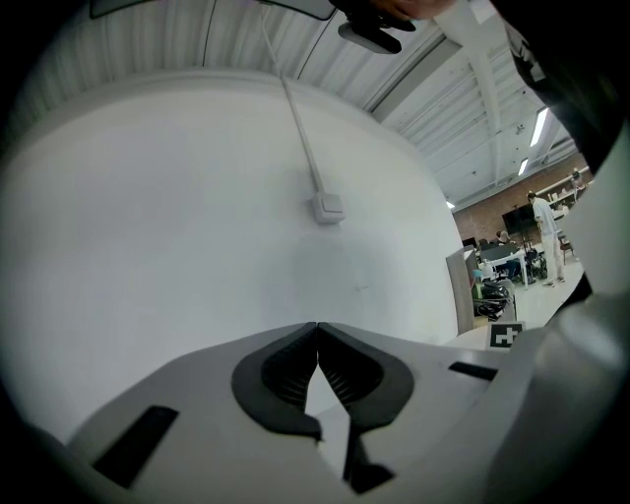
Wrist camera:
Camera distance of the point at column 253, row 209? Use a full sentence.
The point at column 253, row 209 lies at roughly 35.8 cm from the camera.
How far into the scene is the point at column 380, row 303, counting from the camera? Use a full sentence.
The camera sees the point at column 380, row 303 at a depth of 47.1 cm.
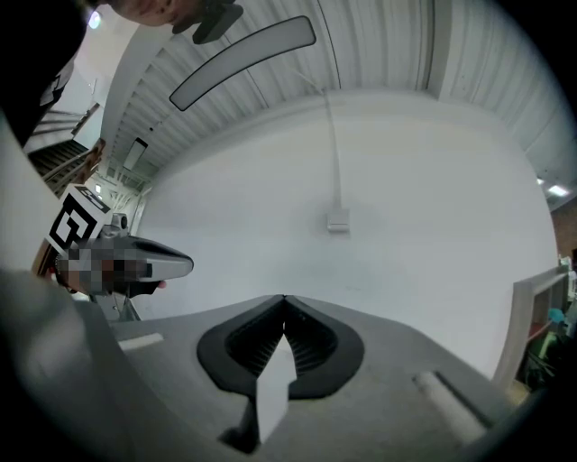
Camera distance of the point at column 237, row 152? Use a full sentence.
The point at column 237, row 152 lies at roughly 98.8 cm from the camera.
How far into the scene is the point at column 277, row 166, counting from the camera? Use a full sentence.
The camera sees the point at column 277, row 166 at a depth of 77.3 cm.
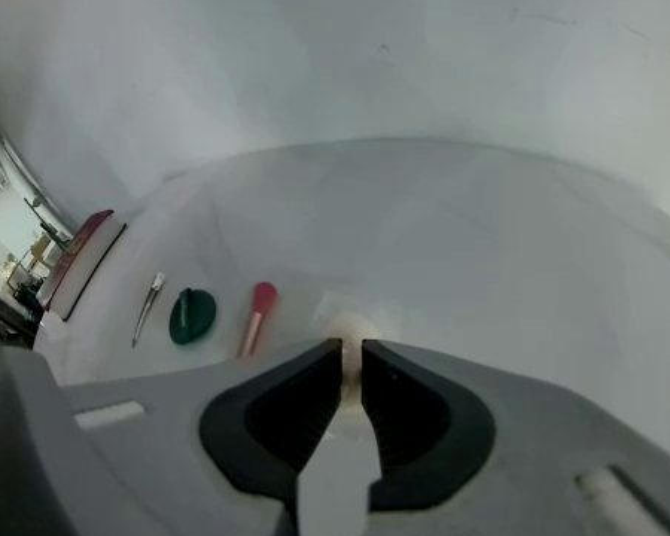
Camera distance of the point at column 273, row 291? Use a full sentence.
The point at column 273, row 291 lies at roughly 20.0 cm from the camera.
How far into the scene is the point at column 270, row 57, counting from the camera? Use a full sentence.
The camera sees the point at column 270, row 57 at a depth of 21.7 cm.
